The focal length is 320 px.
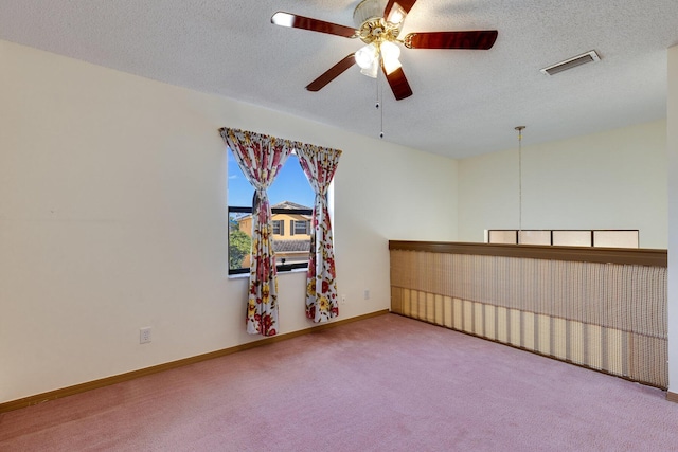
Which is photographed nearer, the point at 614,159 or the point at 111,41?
the point at 111,41

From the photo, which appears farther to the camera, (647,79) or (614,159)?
(614,159)

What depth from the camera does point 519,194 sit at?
16.1 feet

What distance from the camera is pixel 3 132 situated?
2127 mm

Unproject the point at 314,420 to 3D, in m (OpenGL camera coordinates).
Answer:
(-0.16, -1.25, -2.02)

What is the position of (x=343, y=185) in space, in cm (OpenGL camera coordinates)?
(6, 51, -400)

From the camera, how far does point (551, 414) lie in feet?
6.79

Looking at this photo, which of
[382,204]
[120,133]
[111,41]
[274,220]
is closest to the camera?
[111,41]

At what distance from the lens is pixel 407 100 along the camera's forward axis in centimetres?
304

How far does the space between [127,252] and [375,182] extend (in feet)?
9.80

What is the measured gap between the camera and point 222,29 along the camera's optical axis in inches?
77.9

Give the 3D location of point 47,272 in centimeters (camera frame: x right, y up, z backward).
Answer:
(-208, -33, -225)

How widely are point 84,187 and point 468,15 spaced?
2.90 meters

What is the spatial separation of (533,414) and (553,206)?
3.41 metres

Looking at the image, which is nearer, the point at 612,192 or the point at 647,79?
the point at 647,79

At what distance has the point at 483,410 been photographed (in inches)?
83.6

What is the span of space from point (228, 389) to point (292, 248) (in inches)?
65.9

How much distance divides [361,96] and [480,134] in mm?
2090

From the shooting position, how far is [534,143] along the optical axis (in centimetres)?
463

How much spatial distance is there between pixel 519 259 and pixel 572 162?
211cm

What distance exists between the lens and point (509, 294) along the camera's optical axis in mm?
3336

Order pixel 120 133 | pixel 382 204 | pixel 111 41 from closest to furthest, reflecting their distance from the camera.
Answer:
pixel 111 41 < pixel 120 133 < pixel 382 204

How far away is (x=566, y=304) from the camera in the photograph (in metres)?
2.94
